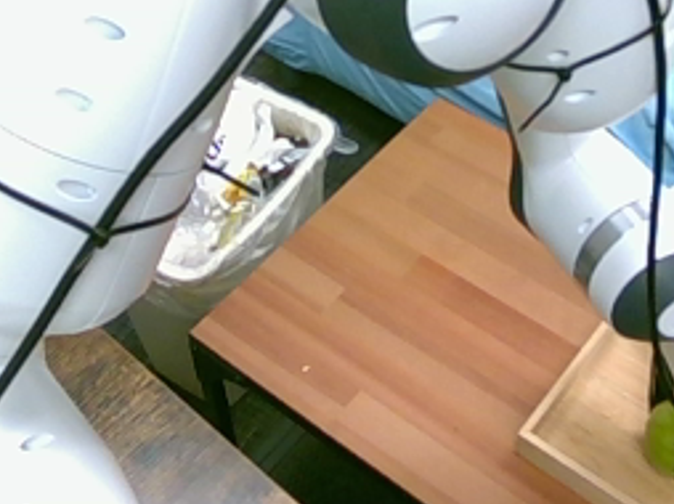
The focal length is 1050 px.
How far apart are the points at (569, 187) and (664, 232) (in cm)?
8.0
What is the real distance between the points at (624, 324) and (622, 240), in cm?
5.8
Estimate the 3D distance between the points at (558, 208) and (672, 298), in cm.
10.5
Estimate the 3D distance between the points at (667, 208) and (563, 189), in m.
0.07
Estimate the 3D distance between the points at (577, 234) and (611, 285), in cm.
4.5
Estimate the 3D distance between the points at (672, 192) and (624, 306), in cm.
8.5
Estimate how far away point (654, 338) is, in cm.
71.1
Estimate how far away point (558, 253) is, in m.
0.76
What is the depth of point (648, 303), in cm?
68.9
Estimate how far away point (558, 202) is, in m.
0.75
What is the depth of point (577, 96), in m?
0.54
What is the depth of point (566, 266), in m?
0.75
